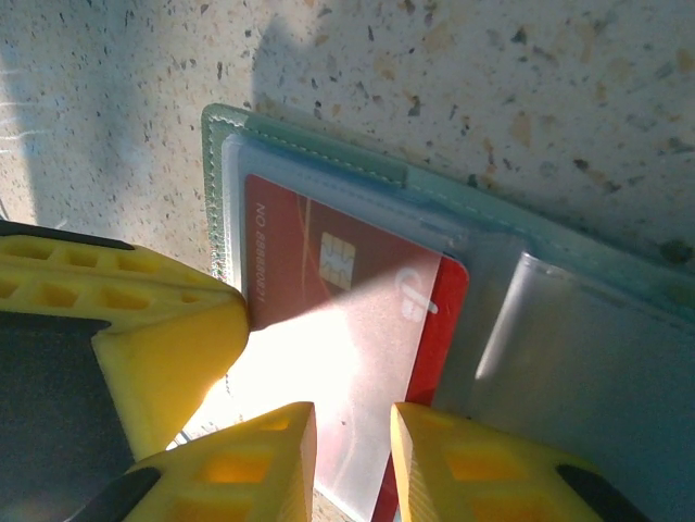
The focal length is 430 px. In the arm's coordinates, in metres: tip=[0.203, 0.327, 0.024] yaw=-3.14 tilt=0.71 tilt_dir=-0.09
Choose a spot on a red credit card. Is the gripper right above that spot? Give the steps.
Red credit card: pixel (355, 305)
Where the gripper would land: (373, 407)
Gap right in the image ≈ -0.004 m
Gap up in the image ≈ 0.025 m
Image right, in the arm's axes = (cos(yaw), sin(yaw)) = (cos(-3.14), sin(-3.14)) = (-1.000, -0.002)
Image up, in the arm's axes = (-sin(yaw), cos(yaw)) = (0.002, -1.000)
Move = gap right × image right + gap up × image up = -0.004 × (-1.000, -0.002) + 0.025 × (0.002, -1.000) = (0.004, -0.025) m
Goal = tip + move = (0.203, 0.327) + (0.004, -0.025) = (0.207, 0.302) m
Distance to move = √(0.004² + (-0.025)²) = 0.025 m
Lined up (within 0.02 m)? 0.025 ≥ 0.02, so no
